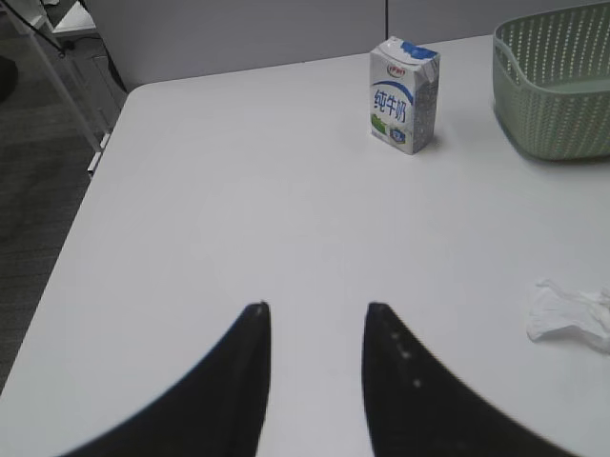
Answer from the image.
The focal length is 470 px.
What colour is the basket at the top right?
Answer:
Muted grey-green
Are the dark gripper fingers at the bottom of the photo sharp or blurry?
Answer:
Blurry
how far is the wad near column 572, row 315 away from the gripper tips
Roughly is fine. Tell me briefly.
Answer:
My estimate: 0.32 m.
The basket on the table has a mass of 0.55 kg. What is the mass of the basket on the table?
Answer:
The basket has a mass of 0.55 kg.
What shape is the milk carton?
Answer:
A rectangular box
